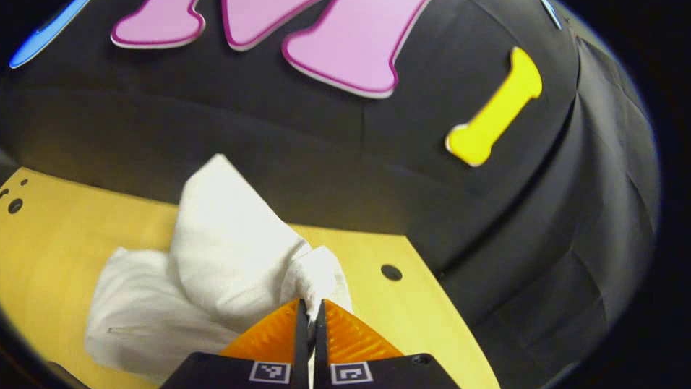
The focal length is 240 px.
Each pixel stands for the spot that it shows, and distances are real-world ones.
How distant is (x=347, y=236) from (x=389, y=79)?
0.386m

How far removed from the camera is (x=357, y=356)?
0.069 m

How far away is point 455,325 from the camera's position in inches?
16.16

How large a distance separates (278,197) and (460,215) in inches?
19.00

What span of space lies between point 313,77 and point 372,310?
425 millimetres

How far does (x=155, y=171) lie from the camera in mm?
266

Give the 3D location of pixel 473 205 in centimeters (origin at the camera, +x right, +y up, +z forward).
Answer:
(34.9, -3.1, 55.9)

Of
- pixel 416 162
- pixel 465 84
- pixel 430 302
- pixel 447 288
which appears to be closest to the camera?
pixel 465 84

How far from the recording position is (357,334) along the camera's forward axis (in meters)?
0.088

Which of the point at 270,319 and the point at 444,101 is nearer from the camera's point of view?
the point at 270,319

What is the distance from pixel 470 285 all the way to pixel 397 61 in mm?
730

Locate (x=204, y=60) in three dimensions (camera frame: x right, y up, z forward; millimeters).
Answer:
(-145, 170, 177)

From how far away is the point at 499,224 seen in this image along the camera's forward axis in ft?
1.984

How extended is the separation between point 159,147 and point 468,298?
0.889 m

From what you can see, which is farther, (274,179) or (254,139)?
(274,179)

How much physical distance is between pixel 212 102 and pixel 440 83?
1.003ft

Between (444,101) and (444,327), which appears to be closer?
(444,101)

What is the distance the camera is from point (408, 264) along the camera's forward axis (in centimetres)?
53.5

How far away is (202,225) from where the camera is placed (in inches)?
7.66

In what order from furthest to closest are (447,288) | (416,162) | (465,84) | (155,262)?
(447,288) → (416,162) → (465,84) → (155,262)

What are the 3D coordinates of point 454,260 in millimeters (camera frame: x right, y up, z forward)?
(379, -250, 703)

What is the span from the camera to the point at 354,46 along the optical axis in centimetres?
21.2

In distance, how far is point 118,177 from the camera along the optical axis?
24.6 centimetres
